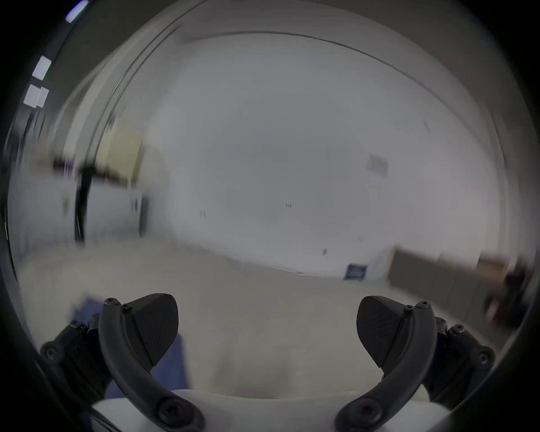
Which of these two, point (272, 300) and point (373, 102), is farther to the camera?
point (373, 102)

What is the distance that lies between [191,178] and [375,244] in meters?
1.608

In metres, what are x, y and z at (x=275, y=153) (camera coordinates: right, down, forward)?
(0.039, -0.477, 1.149)

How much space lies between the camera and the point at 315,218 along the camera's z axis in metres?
1.149

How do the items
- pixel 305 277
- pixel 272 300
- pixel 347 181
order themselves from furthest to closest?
pixel 347 181, pixel 305 277, pixel 272 300

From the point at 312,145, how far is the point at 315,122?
22.8cm

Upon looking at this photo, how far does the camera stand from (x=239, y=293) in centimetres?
65.2

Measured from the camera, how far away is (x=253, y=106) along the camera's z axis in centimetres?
114.3

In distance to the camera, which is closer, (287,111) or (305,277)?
(305,277)

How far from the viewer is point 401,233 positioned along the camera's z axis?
1123mm

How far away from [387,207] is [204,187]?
151.8 cm

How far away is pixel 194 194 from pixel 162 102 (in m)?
1.180

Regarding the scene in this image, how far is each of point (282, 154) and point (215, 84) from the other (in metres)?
1.034

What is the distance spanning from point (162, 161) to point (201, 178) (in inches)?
18.57

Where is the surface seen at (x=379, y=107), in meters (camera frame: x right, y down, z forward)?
(1.096, -1.101, 1.105)

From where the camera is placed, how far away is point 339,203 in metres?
1.141

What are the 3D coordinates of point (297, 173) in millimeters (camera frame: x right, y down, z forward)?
(198, -324, 1147)

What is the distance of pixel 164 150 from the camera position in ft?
3.863

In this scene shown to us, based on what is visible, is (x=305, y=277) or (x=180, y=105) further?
(x=180, y=105)

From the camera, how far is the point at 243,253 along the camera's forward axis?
1.169 metres

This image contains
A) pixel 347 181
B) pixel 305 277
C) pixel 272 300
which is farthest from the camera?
pixel 347 181

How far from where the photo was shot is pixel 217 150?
1.162m

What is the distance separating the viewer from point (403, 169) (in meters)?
1.113
